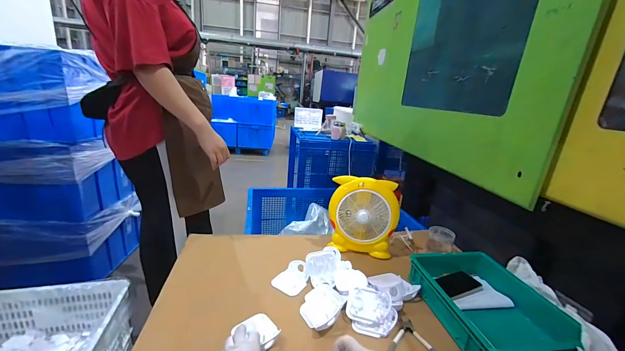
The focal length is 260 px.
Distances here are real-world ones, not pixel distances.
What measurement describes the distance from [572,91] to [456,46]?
0.467m

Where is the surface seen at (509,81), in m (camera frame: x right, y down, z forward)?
(0.526, -0.251, 0.703)

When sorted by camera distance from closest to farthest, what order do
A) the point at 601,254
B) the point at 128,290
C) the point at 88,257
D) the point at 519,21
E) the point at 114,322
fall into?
the point at 601,254 < the point at 519,21 < the point at 114,322 < the point at 128,290 < the point at 88,257

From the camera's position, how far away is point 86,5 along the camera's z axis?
738mm

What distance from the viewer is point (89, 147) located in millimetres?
1181

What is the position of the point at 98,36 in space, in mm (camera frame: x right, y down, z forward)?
(-618, -403, 760)

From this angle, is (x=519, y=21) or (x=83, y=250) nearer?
(x=519, y=21)

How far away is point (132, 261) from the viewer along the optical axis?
1502 millimetres

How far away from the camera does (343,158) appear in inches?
63.08

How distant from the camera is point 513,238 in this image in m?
0.889

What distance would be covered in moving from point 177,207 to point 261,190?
60.7 centimetres

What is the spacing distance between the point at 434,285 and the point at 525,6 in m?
0.743

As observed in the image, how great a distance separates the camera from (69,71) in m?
1.027

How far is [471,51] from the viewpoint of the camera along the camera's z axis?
845mm

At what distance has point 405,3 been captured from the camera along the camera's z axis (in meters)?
1.258

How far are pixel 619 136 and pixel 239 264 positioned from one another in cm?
91.7

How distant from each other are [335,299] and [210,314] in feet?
0.997

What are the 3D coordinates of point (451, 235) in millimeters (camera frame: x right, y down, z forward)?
(489, 213, 927)

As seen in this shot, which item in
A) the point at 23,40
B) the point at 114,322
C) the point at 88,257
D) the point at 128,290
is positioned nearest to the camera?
the point at 114,322

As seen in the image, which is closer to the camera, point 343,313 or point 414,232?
point 343,313

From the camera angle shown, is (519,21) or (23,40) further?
(23,40)

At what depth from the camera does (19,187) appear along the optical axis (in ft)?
3.777

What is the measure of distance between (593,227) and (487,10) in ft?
2.141
